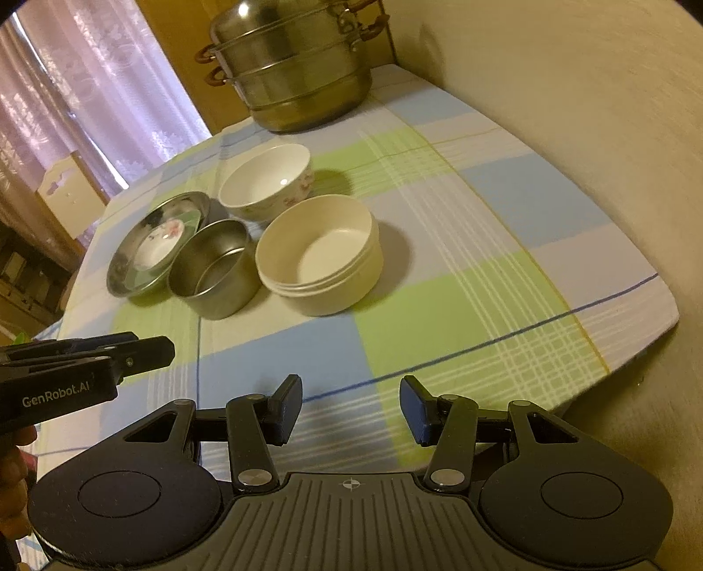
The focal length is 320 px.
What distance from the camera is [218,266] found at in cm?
38.9

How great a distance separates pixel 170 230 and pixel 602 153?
604 millimetres

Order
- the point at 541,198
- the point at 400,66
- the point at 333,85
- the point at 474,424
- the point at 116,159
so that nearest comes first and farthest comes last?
1. the point at 474,424
2. the point at 541,198
3. the point at 333,85
4. the point at 400,66
5. the point at 116,159

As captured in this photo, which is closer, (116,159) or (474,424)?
(474,424)

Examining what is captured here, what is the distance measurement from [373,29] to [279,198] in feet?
1.200

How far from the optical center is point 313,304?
0.929 ft

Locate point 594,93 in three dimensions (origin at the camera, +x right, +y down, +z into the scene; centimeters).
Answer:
(24.2, -20.9, 20.5)

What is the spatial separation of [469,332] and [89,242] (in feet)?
6.858

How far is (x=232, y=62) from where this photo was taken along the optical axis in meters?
0.435

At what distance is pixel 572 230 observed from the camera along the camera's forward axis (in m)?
0.273

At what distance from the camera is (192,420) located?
0.262 feet

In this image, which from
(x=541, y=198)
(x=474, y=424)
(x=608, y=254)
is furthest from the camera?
(x=541, y=198)

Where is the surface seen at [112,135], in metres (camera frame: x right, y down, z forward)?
(-1.251, -0.892, 1.222)

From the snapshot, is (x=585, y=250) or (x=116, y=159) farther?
(x=116, y=159)

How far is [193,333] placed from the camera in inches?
13.66

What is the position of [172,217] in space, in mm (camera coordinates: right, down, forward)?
(-305, -149, 491)

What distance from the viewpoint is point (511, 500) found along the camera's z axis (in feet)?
0.156

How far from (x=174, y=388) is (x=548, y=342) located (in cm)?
36.2

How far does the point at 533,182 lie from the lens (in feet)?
1.059

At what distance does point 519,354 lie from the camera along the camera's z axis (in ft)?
0.755

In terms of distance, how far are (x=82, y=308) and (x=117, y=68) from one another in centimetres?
139.3

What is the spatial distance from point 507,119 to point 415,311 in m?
0.347

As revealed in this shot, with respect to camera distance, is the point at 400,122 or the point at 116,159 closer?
the point at 400,122
